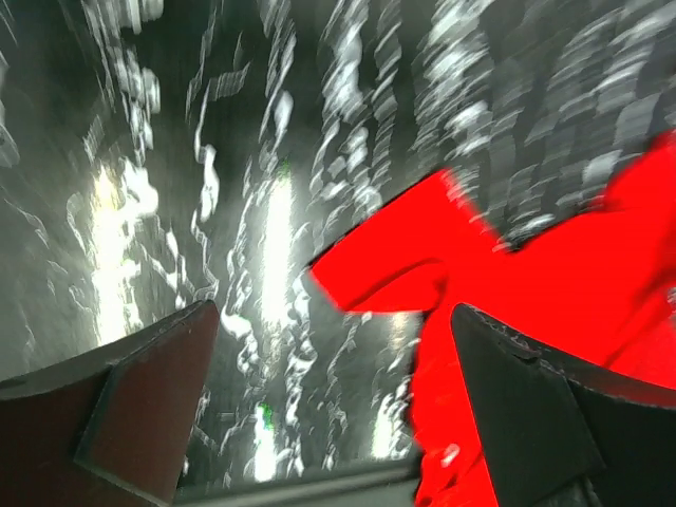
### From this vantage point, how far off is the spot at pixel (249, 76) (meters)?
That's 0.33 m.

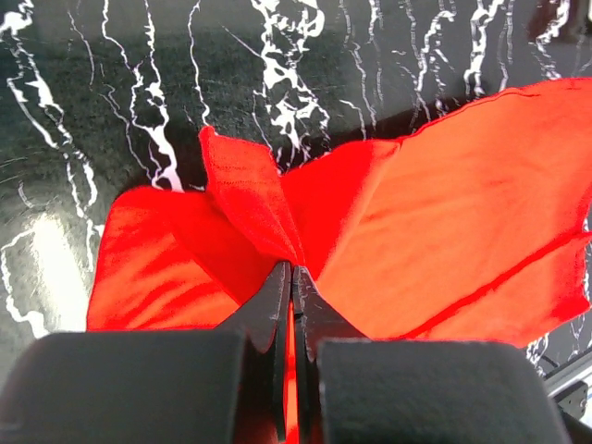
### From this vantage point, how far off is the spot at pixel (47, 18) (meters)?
That's 0.21 m.

